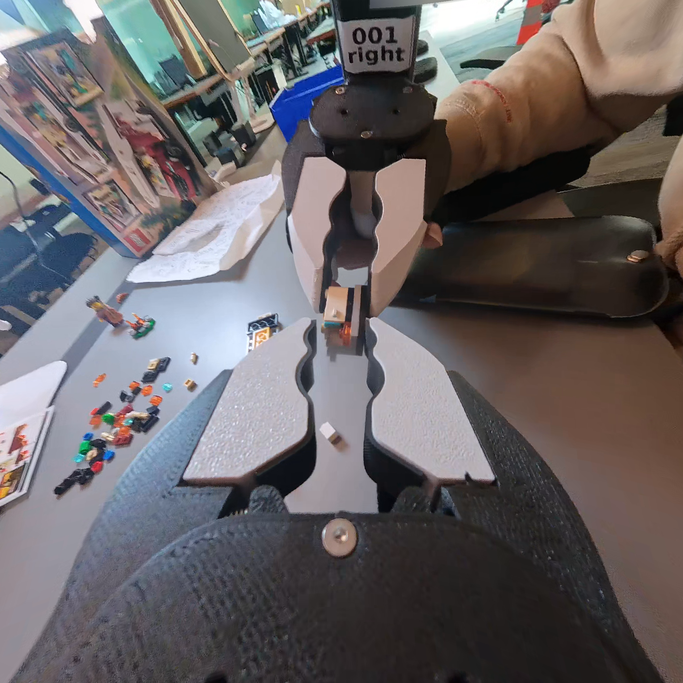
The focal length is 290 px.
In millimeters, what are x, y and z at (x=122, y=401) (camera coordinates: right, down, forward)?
(-221, 60, 290)

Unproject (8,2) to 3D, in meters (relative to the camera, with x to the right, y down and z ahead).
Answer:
(-0.491, -0.500, 0.422)

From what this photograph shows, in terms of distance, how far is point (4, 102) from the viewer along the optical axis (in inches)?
14.07

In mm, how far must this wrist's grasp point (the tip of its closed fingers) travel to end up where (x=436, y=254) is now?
168

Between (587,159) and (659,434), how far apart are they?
28.5 centimetres

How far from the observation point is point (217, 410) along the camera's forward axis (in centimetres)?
7.9

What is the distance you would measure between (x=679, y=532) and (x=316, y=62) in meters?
6.70

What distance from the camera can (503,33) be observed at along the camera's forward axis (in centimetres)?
301.9

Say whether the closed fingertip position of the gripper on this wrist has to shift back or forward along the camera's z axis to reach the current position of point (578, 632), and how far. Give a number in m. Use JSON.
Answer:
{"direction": "back", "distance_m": 0.104}

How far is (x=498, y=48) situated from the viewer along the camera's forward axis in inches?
50.11

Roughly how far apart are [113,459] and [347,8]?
1.147 ft

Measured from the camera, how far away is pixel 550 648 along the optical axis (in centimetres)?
3.9

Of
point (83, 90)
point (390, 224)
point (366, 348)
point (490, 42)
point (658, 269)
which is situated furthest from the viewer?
point (490, 42)

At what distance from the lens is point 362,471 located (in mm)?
182

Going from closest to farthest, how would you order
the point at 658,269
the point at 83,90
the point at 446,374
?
the point at 446,374, the point at 658,269, the point at 83,90

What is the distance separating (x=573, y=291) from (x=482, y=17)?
5.51m

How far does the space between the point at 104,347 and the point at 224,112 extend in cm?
395.1

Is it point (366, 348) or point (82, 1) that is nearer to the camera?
point (366, 348)

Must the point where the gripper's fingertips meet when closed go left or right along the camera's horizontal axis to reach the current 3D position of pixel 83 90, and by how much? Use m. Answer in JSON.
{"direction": "left", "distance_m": 0.370}

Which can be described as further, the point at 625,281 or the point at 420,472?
the point at 625,281

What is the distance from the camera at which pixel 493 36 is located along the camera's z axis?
3085mm

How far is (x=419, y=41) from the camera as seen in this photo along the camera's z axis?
1011mm

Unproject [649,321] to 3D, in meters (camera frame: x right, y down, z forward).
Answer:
(0.199, -0.013, 0.186)

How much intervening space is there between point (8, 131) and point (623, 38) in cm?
65.7

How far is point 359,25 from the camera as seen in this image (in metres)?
0.15

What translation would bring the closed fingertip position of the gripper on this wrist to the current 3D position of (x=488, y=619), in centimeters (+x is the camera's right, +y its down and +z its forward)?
(2.2, 4.9, -10.3)

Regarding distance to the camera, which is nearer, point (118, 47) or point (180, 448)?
point (180, 448)
